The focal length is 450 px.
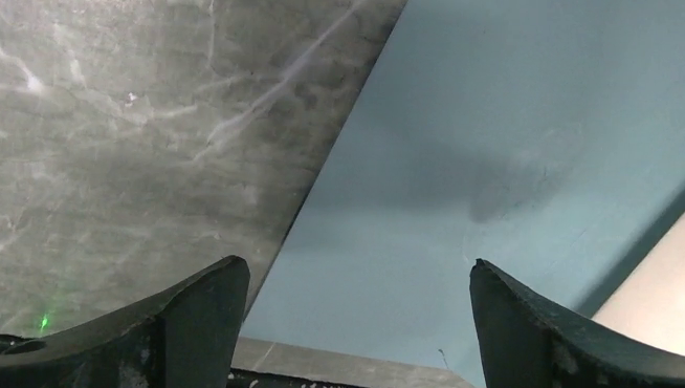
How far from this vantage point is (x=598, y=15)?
0.406 ft

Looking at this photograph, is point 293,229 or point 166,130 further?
point 293,229

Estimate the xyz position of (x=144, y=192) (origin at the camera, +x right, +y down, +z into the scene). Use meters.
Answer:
(-0.063, 0.000, 0.150)

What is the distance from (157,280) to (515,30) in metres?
0.15

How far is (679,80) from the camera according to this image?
0.452ft

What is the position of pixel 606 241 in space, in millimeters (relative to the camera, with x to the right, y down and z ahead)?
(113, 20, 183)

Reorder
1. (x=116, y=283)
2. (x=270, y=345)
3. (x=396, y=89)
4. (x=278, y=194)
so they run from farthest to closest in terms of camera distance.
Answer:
1. (x=270, y=345)
2. (x=116, y=283)
3. (x=278, y=194)
4. (x=396, y=89)

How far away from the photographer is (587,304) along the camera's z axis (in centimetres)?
20.0

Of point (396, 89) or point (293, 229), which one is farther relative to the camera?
point (293, 229)

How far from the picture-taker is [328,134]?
142mm

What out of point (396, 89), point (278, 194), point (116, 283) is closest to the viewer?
point (396, 89)

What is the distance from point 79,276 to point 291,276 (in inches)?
3.02

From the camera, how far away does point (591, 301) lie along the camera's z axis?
19.8 centimetres

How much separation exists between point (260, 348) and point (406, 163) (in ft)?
0.38

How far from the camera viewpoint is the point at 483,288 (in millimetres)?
126

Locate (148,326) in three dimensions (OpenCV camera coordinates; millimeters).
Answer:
(-37, 26, 89)

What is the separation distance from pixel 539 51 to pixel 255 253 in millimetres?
118

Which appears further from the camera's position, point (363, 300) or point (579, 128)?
point (363, 300)

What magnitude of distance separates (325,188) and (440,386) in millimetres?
159

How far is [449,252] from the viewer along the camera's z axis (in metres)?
0.18

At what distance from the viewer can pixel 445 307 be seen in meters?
0.20

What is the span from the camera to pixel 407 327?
0.674ft

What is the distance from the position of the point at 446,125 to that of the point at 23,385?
12.1 cm
